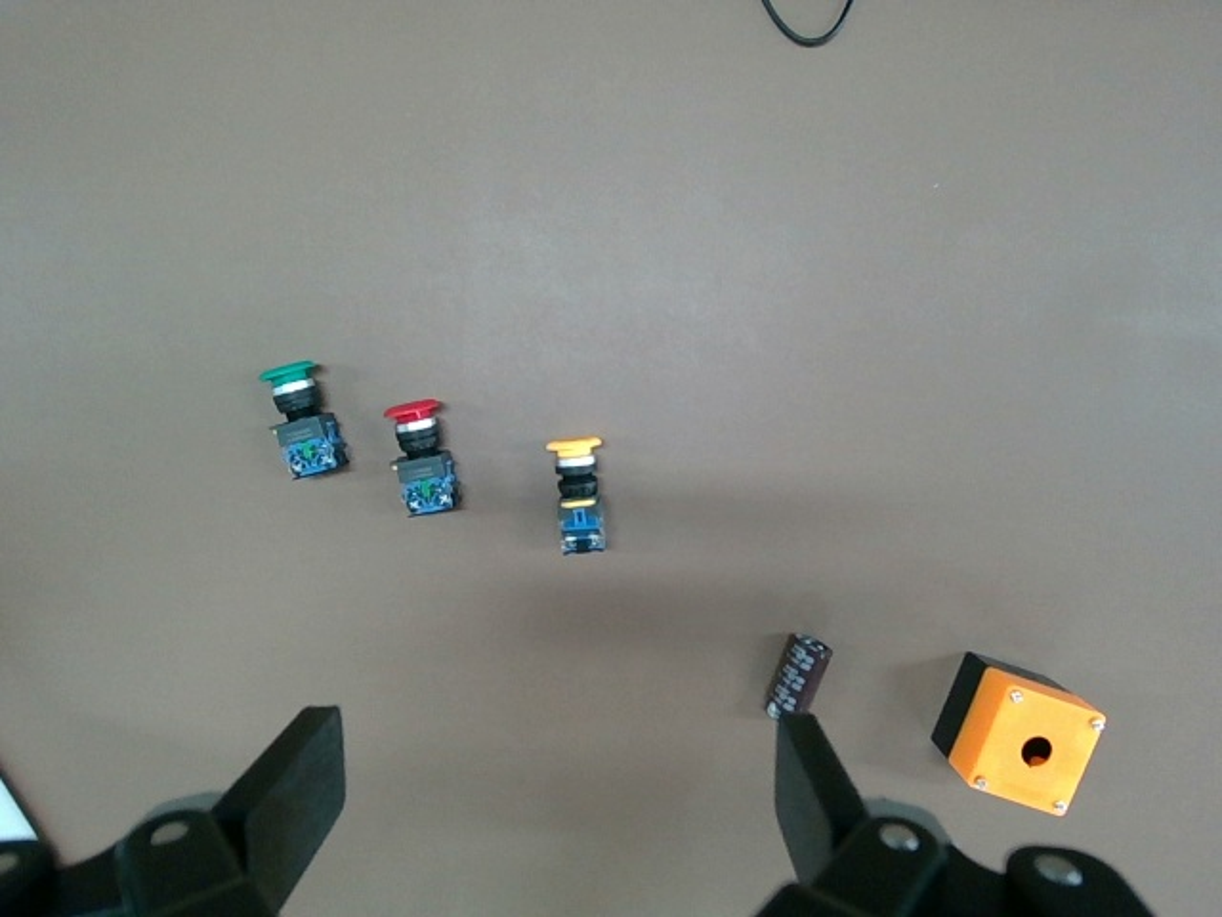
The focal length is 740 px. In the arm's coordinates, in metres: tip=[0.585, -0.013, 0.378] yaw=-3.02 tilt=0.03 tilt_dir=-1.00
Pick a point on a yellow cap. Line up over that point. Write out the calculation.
Yellow cap: at (583, 447)
Spot straight below the gripper: (604, 499)
Gap right in the picture ~ -0.013 m
Gap up in the picture ~ 0.040 m
Picture right, in the arm's axes = (cos(yaw), sin(yaw)) = (cos(-3.02), sin(-3.02)) = (-0.993, -0.121)
Picture up, in the arm's axes = (-sin(yaw), cos(yaw)) = (0.121, -0.993)
Move = gap right * picture right + gap up * picture up = -0.013 * (-0.993, -0.121) + 0.040 * (0.121, -0.993) = (0.018, -0.038) m
New position = tip + move = (0.585, -0.013) + (0.018, -0.038) = (0.603, -0.051) m
Distance to move = sqrt(0.018**2 + (-0.038)**2) = 0.042 m
Lined up before moving (within 0.02 m)? 0.042 >= 0.02, so no
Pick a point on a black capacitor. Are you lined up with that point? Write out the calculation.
Black capacitor: at (804, 658)
Spot straight below the gripper: (604, 499)
Gap right in the picture ~ 0.143 m
Gap up in the picture ~ -0.115 m
Picture right, in the arm's axes = (cos(yaw), sin(yaw)) = (cos(-3.02), sin(-3.02)) = (-0.993, -0.121)
Picture up, in the arm's axes = (-sin(yaw), cos(yaw)) = (0.121, -0.993)
Move = gap right * picture right + gap up * picture up = 0.143 * (-0.993, -0.121) + (-0.115) * (0.121, -0.993) = (-0.156, 0.097) m
New position = tip + move = (0.585, -0.013) + (-0.156, 0.097) = (0.429, 0.084) m
Distance to move = sqrt((-0.156)**2 + 0.097**2) = 0.184 m
Lined up (within 0.02 m)? 0.184 >= 0.02, so no
